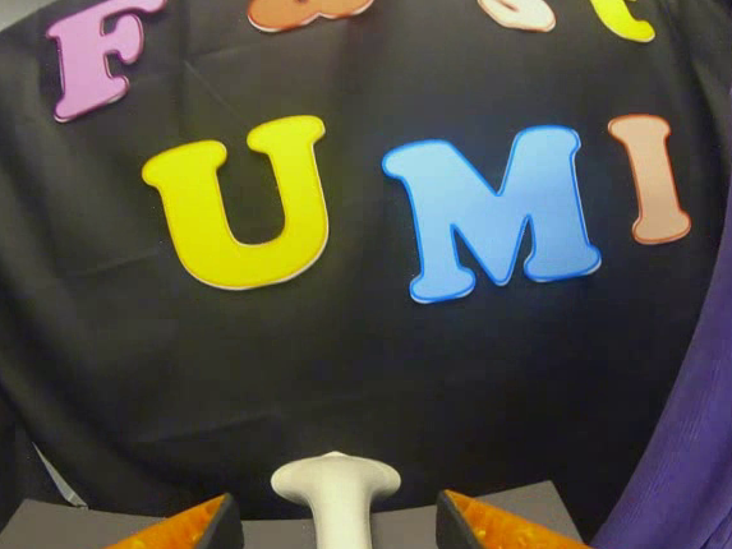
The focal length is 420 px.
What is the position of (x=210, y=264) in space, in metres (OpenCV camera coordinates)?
(-0.264, -0.024, 0.681)

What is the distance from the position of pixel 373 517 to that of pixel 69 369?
24.87 inches

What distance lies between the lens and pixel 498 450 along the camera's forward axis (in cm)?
73.9

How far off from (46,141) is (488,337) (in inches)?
35.49

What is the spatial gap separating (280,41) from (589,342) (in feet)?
2.774

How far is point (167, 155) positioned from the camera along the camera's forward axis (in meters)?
0.638

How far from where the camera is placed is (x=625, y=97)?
0.643 m

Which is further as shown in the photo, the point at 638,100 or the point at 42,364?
the point at 638,100

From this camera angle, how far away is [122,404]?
635 mm

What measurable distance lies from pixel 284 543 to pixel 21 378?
652 millimetres

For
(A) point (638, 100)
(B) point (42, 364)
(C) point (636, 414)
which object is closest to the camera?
(B) point (42, 364)

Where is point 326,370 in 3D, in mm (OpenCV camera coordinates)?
(-69, 195, 719)

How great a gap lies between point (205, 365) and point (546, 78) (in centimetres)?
87.0

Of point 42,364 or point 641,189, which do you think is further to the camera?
point 641,189

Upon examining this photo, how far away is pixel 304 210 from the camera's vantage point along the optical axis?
690 mm

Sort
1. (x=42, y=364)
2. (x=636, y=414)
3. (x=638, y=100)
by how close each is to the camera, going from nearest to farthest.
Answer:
1. (x=42, y=364)
2. (x=638, y=100)
3. (x=636, y=414)

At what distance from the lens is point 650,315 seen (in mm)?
696

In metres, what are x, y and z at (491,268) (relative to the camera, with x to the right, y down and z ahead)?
(0.214, -0.015, 0.695)

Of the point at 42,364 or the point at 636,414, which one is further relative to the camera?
the point at 636,414

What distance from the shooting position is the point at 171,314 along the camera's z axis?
2.193ft

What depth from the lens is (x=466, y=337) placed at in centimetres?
71.2

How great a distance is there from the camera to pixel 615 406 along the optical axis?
2.385 feet

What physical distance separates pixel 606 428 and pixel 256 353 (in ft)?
2.447
